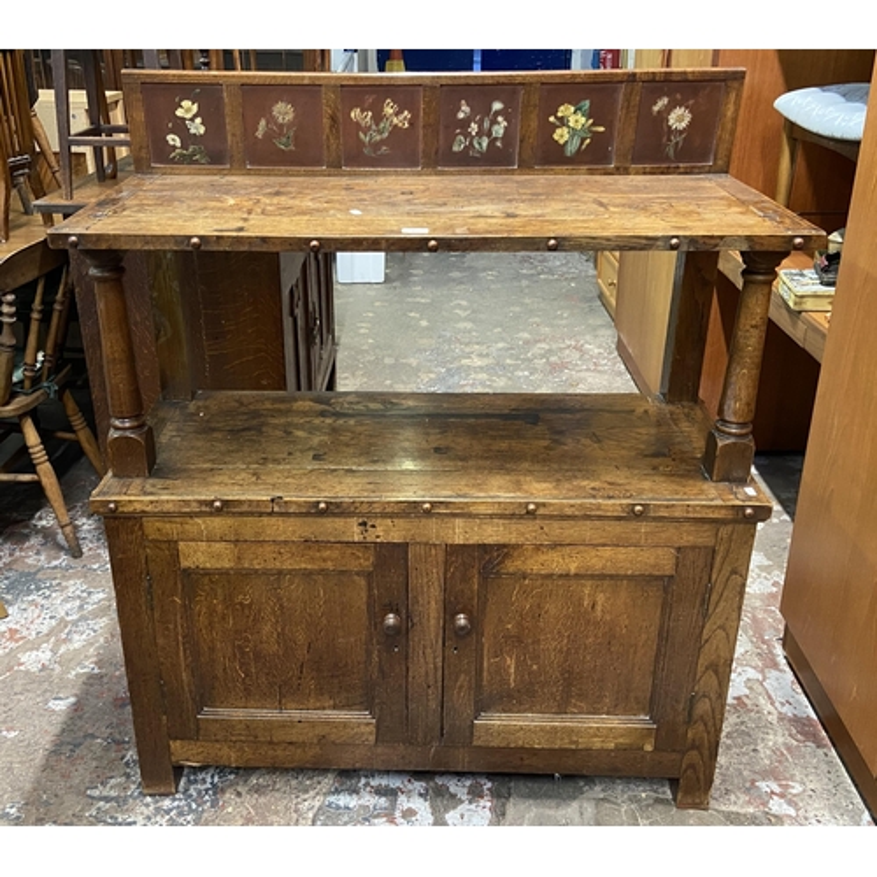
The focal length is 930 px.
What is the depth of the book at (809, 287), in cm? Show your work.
Edge pixels: (777, 289), (835, 289)
True size ≈ 16.1 cm
Apparent size = 835 - 777 = 58 px
Depth = focal length * true size / apparent size = 930 * 16.1 / 58 = 258.2 cm
